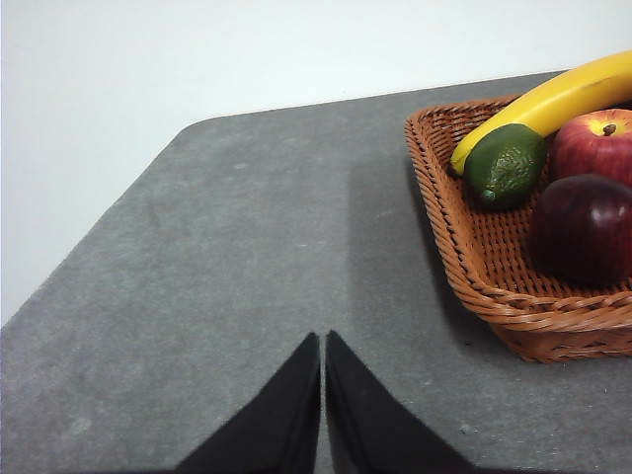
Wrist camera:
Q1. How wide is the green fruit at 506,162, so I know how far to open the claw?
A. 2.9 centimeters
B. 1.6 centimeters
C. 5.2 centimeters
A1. C

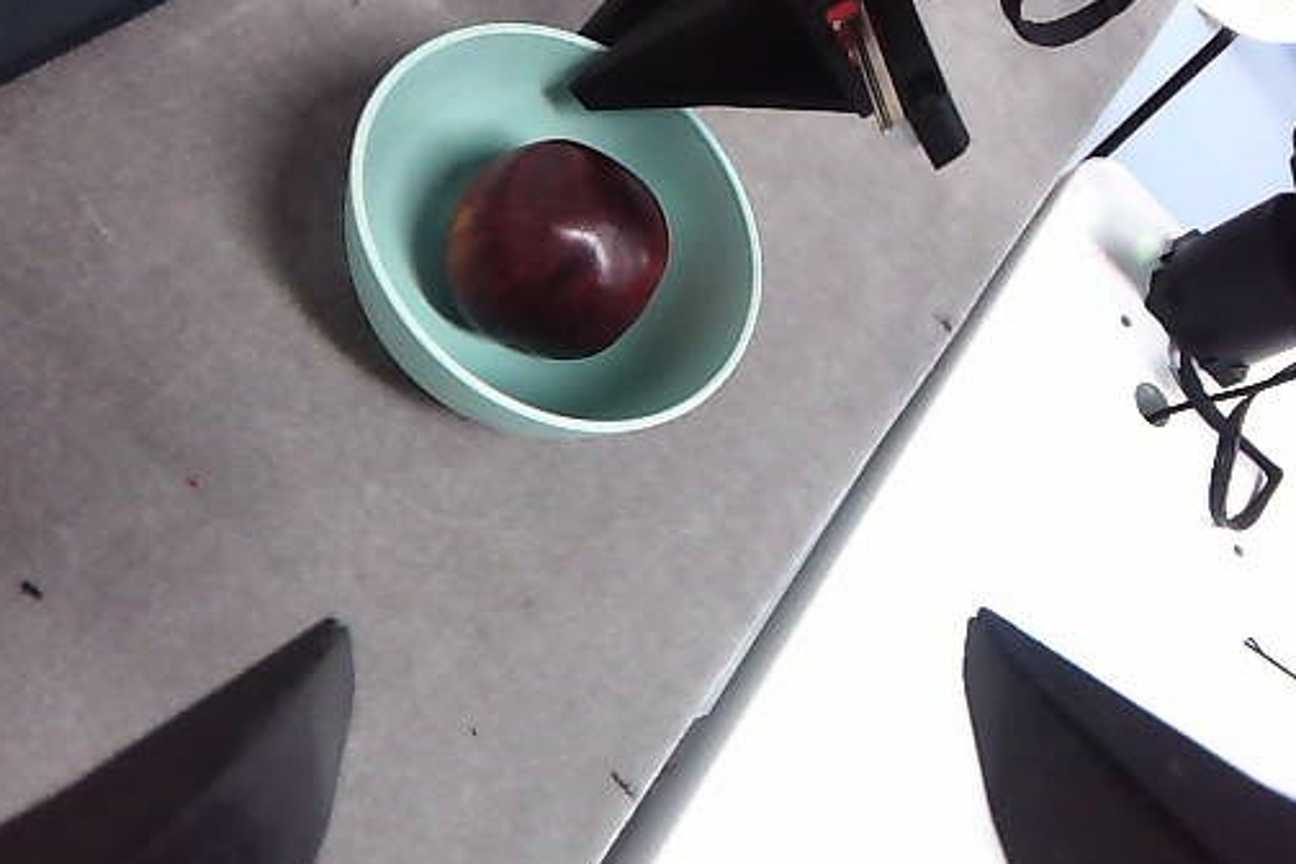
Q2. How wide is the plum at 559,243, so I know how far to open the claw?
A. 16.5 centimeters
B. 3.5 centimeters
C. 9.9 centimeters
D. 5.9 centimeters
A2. D

